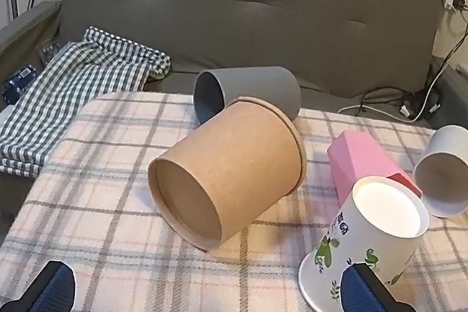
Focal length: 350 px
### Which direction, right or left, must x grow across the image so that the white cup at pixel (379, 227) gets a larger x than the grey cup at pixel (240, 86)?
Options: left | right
right

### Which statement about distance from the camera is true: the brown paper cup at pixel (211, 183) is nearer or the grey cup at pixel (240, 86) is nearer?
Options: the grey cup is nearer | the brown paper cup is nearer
the brown paper cup is nearer

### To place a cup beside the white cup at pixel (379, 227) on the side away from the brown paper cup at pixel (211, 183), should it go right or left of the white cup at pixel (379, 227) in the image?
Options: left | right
right

